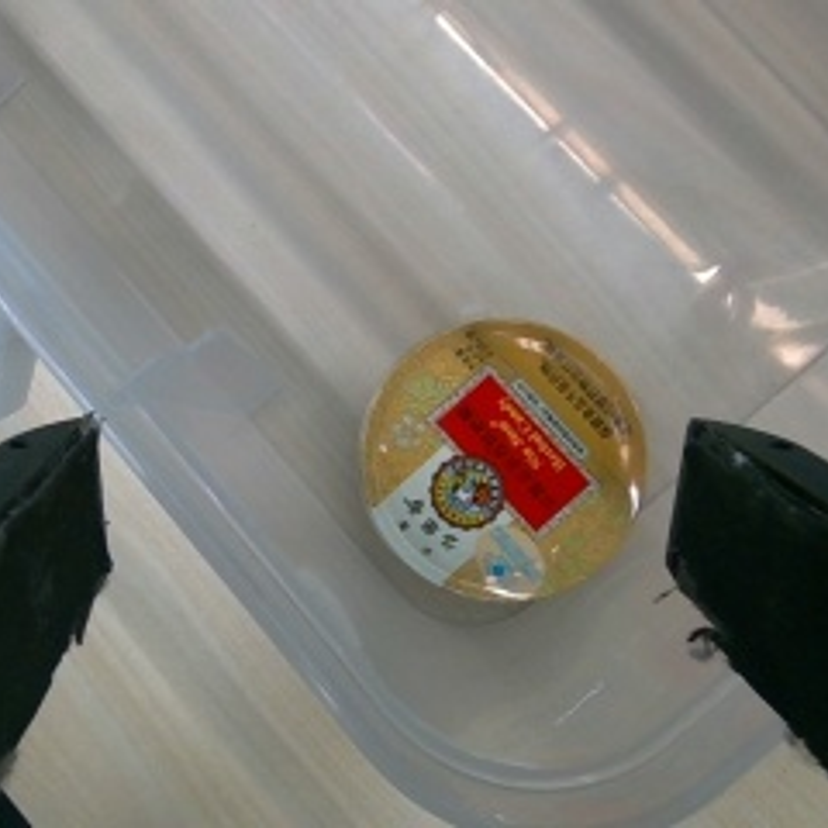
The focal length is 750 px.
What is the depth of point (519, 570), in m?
0.178
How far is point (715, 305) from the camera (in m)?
0.206
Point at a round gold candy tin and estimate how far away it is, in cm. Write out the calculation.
Location: (505, 436)
Edge pixels: (363, 462), (643, 462)
Size in the image = 643 - 363 = 280 px
True size ≈ 6.6 cm
Depth = focal length × true size / size in the image = 750 × 6.6 / 280 = 17.7 cm
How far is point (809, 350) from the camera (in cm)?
20.3
